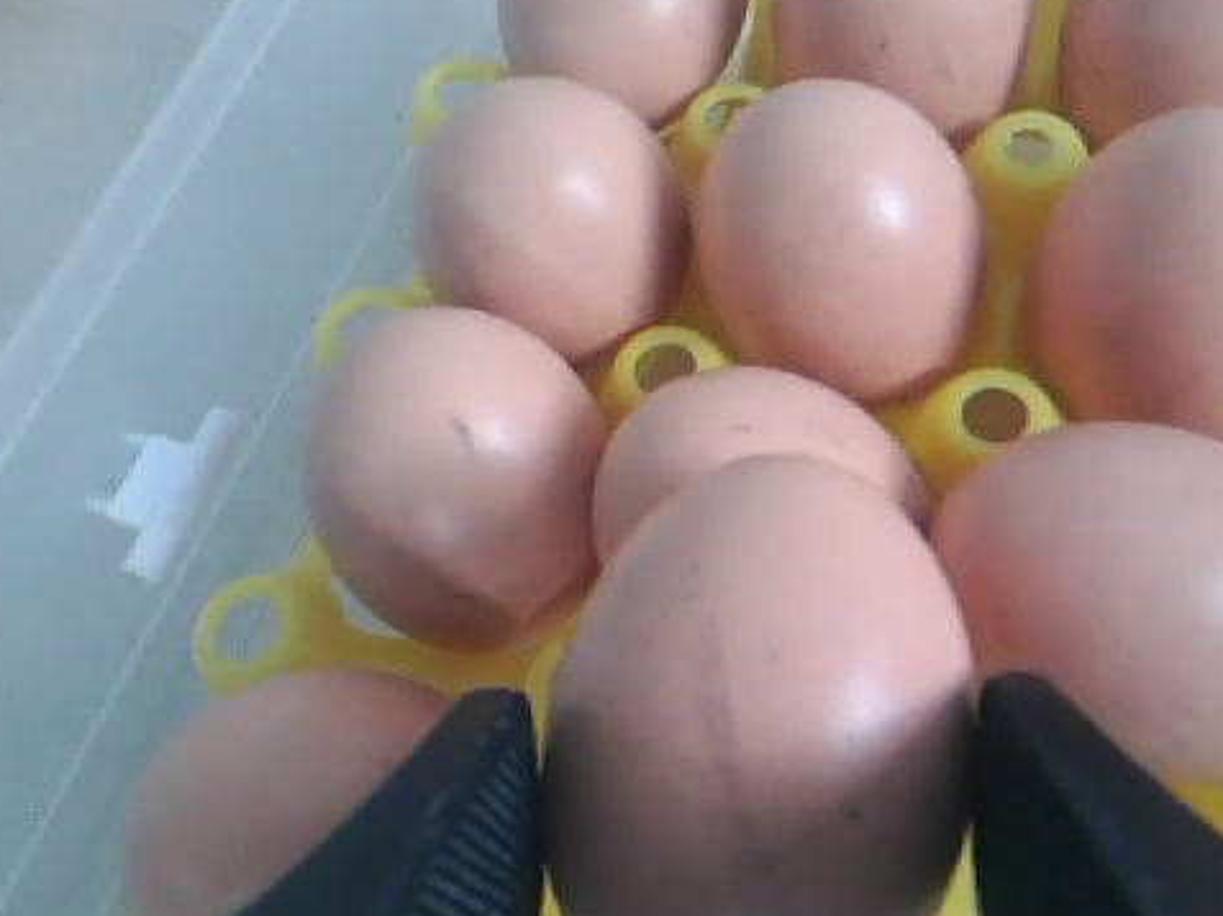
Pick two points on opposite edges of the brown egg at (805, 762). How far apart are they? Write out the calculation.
Physical size ≈ 3.8 cm
Edge pixels: (544, 749), (964, 770)
Size in pixels = √((964 - 544)² + (770 - 749)²) = 421 px
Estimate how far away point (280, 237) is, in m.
0.22
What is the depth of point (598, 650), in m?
0.11
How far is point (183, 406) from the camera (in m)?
0.21
